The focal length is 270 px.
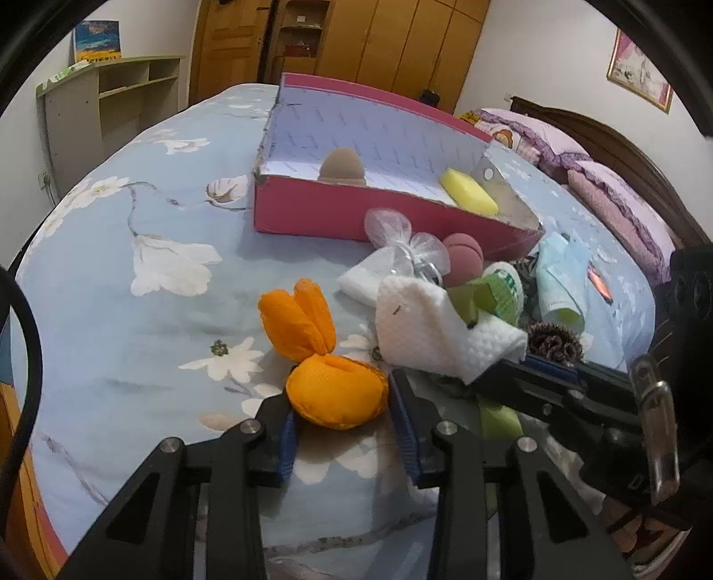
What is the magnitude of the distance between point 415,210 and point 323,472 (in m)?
0.168

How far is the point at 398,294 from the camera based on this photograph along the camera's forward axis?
0.395 feet

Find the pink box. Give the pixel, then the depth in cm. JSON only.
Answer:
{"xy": [308, 210], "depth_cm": 17.1}

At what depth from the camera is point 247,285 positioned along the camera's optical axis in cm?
15.1

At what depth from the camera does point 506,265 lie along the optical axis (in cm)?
16.3

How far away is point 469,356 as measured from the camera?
0.340 ft

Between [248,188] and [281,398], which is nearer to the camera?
[281,398]

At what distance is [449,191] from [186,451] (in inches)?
13.37

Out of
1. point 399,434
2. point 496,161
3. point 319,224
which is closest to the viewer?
point 399,434

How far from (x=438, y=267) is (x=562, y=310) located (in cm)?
9.8

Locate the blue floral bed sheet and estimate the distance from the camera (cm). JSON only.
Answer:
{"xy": [134, 321], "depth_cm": 11.1}

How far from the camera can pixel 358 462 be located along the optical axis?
99 millimetres

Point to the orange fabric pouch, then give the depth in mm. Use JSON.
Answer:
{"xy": [334, 393], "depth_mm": 89}

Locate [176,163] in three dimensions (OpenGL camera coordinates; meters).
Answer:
(-0.168, 0.141, -0.208)

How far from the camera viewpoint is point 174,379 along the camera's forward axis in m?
0.103

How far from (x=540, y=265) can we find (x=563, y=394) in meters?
0.131

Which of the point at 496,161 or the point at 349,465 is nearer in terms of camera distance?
the point at 349,465

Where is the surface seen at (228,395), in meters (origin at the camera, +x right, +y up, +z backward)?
(-0.051, -0.039, -0.108)

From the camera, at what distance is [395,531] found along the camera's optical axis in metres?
0.083

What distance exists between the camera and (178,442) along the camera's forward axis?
2.57 inches
